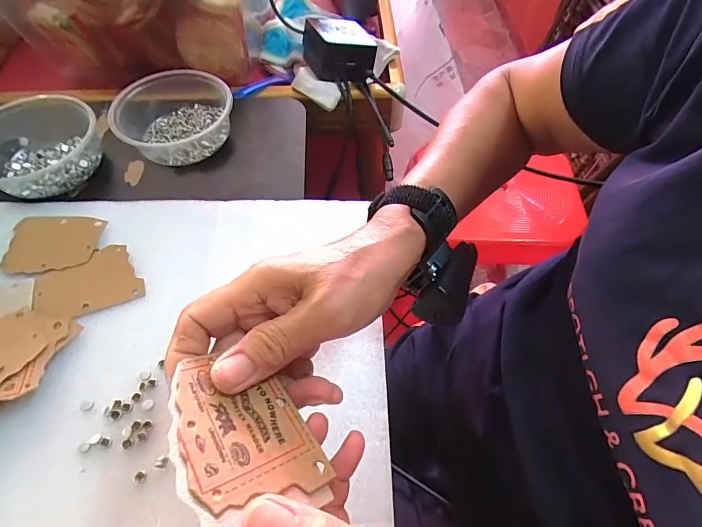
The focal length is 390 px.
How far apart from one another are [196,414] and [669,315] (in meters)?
0.220

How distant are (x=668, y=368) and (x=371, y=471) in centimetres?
17.9

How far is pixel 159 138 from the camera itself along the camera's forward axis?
0.422m

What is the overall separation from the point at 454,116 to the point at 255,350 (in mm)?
238

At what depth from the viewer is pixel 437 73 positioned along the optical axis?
0.851 metres

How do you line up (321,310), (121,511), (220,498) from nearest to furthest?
(220,498), (321,310), (121,511)

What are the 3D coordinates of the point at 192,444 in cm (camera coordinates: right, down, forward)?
(-6.3, 7.2, 16.6)

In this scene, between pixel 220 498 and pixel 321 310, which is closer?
pixel 220 498

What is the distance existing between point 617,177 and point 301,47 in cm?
47.0

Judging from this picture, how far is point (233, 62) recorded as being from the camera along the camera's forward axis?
495 millimetres

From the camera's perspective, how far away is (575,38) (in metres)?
0.260

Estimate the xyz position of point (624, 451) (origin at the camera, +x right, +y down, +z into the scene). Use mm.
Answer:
(145, 99, 205)

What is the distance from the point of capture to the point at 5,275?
334 millimetres

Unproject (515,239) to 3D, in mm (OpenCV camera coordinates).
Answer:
(296, -44, 686)

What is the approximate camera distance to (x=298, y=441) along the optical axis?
0.612 ft

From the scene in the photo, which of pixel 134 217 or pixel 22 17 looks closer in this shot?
pixel 134 217

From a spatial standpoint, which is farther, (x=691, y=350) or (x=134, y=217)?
(x=134, y=217)

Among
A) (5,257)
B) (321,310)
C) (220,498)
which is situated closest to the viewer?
(220,498)

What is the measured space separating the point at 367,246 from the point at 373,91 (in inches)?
14.03

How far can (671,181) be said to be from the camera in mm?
169

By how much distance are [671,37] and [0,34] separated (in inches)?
30.15

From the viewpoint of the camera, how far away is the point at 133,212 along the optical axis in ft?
1.206

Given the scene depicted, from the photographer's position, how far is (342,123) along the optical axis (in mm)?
533
